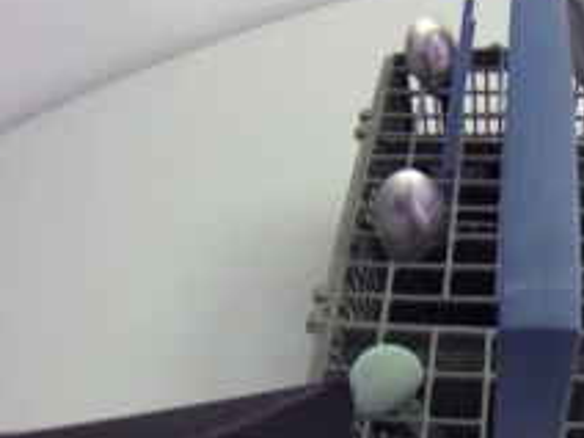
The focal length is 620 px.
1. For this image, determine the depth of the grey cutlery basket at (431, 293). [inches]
Looks like 9.3 in.
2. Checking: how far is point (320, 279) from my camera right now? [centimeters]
The depth is 38.8 cm.
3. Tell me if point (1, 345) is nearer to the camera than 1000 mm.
yes
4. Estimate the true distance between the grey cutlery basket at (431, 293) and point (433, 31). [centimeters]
Approximately 12.6 cm.
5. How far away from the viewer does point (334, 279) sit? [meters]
Close to 0.238 m.
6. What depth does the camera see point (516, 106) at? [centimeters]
14.2 cm.
